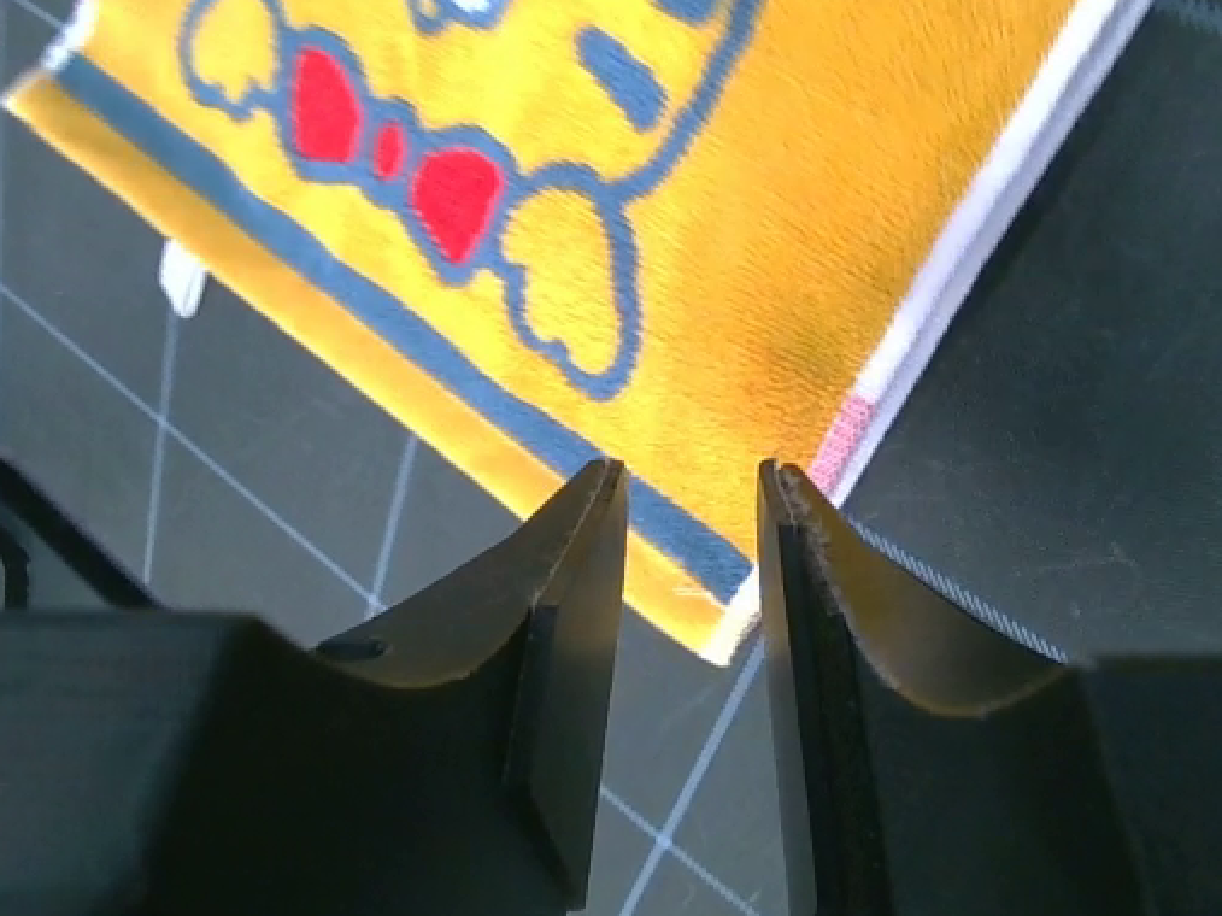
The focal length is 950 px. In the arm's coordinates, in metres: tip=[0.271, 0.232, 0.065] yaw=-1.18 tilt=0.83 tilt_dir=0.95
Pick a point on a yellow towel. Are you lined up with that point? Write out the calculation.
Yellow towel: pixel (591, 114)
Going straight down, the gripper lands at: (794, 430)
Error right in the picture: about -0.044 m
Error up in the picture: about 0.059 m
Picture right, in the arm's axes = (cos(yaw), sin(yaw)) = (cos(-1.18), sin(-1.18)) = (0.381, -0.925)
Picture up, in the arm's axes = (-sin(yaw), cos(yaw)) = (0.925, 0.381)
Move = error right * picture right + error up * picture up = -0.044 * (0.381, -0.925) + 0.059 * (0.925, 0.381) = (0.038, 0.063) m
New position = tip + move = (0.271, 0.232) + (0.038, 0.063) = (0.309, 0.295) m
Length of the move = sqrt(0.038^2 + 0.063^2) = 0.074 m
Lined up (within 0.02 m)? 0.074 >= 0.02, so no
